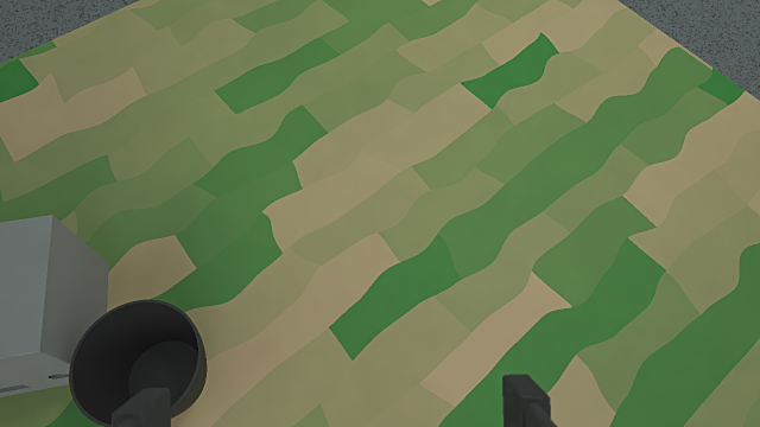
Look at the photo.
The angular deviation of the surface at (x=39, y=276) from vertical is 89°.
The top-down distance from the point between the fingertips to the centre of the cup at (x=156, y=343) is 4.4 in.
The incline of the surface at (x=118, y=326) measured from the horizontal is 81°.
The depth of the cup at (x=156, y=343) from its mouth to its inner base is 1.9 in.
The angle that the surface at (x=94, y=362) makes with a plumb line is 10°.
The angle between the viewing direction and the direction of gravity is 27°.
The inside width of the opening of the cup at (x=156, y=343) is 2.4 in.
